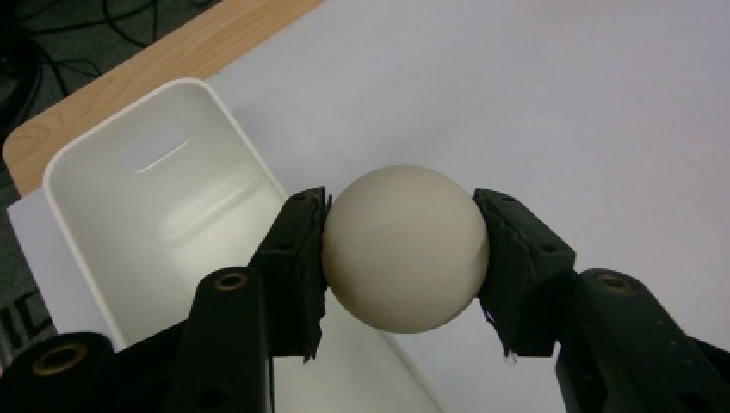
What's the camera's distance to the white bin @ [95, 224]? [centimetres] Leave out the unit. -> 20.7
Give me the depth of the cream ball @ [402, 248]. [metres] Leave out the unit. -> 0.082
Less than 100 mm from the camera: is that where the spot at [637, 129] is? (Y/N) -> N
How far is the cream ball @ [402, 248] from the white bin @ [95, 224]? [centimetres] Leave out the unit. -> 20.2
